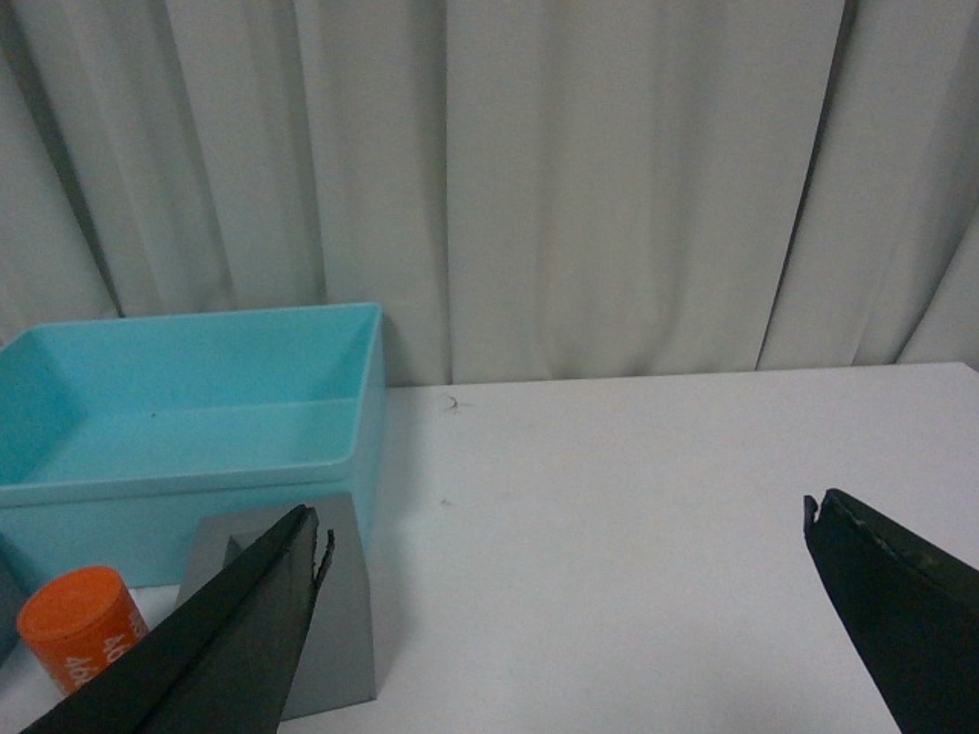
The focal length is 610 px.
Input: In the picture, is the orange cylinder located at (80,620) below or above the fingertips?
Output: below
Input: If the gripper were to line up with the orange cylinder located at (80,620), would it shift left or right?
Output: left
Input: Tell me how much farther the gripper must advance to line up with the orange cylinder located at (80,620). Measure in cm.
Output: 11.8
